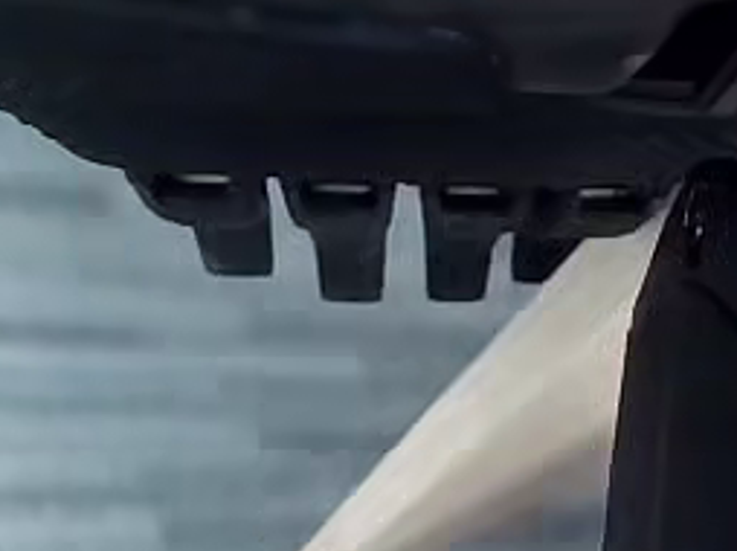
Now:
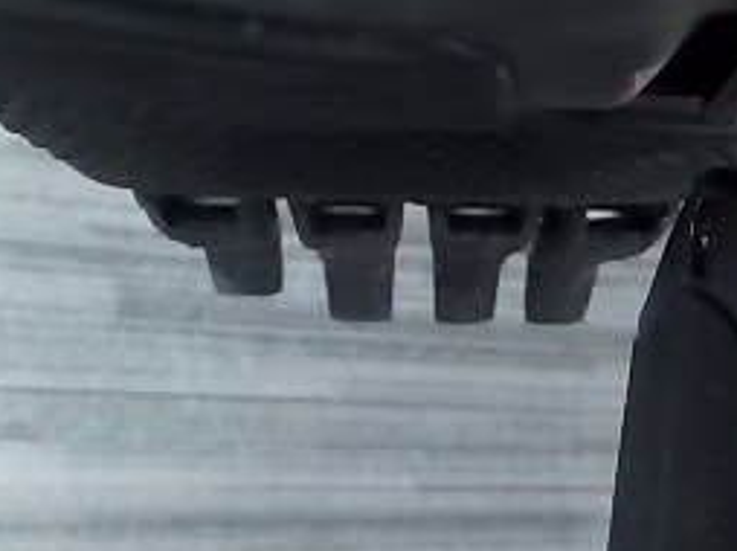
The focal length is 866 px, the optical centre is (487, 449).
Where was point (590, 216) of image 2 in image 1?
on the gripper
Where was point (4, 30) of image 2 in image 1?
on the gripper
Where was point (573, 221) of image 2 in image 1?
on the gripper
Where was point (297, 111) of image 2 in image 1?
on the gripper
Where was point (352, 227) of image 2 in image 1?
on the gripper
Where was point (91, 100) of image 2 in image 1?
on the gripper
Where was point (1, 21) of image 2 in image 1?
on the gripper
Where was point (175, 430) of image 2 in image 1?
out of view
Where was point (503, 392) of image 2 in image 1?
out of view
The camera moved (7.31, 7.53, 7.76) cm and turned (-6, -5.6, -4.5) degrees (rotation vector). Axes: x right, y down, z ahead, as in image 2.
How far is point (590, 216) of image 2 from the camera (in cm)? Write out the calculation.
Match in image 1: it moves with the camera, so can't triangulate
Depth ≈ 11.0 cm
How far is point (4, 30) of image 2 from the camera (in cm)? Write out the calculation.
Match in image 1: it moves with the camera, so can't triangulate
Depth ≈ 4.9 cm
